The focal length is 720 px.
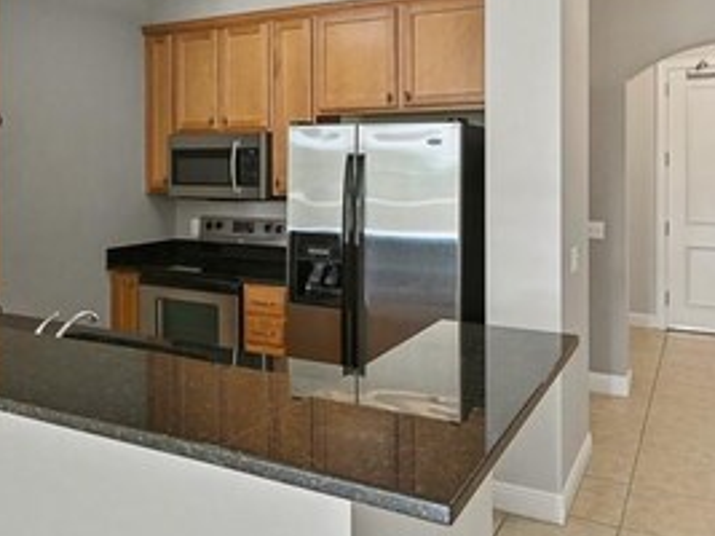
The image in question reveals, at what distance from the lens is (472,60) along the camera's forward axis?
3.63m

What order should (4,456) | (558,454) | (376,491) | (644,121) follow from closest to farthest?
(376,491)
(4,456)
(558,454)
(644,121)

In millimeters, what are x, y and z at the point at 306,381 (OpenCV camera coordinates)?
(-115, 239, 1636)

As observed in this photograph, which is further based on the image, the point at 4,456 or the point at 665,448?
the point at 665,448

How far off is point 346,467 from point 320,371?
58 centimetres

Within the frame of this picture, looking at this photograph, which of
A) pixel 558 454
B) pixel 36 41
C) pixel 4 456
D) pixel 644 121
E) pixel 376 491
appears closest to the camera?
pixel 376 491

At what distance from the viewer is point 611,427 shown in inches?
169

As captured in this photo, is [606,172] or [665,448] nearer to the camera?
[665,448]

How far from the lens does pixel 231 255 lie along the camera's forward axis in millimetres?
4822

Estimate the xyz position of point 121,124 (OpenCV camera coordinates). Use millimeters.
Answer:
(-1546, -956, 4543)

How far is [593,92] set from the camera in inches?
184

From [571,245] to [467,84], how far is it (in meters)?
1.03

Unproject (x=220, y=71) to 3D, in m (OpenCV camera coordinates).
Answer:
(-0.87, -1.27, 4.39)

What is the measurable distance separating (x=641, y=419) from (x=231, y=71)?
3215 mm

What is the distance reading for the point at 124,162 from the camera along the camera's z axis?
4.59 metres

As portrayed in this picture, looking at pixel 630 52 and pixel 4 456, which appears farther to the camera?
pixel 630 52

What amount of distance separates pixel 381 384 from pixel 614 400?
3545mm

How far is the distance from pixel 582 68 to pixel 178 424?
282 cm

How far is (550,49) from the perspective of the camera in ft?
9.45

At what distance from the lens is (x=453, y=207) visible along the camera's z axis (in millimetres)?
3210

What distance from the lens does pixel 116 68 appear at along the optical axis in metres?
4.45

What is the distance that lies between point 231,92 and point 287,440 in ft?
11.3

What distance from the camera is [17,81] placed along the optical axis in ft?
12.7
